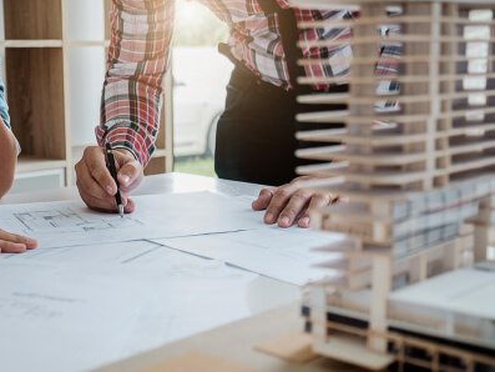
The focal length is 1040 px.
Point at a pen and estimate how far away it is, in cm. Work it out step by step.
Pixel: (114, 176)
Edge pixels: (106, 140), (121, 216)
Apparent span = sqrt((121 - 106)^2 + (216 - 140)^2) = 77 px
True span ≈ 13.0 cm
Depth = focal length * true span / apparent span = 1040 * 13.0 / 77 = 175.6 cm
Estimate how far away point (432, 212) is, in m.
1.030
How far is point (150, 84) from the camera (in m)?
2.038
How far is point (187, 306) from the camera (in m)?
1.231
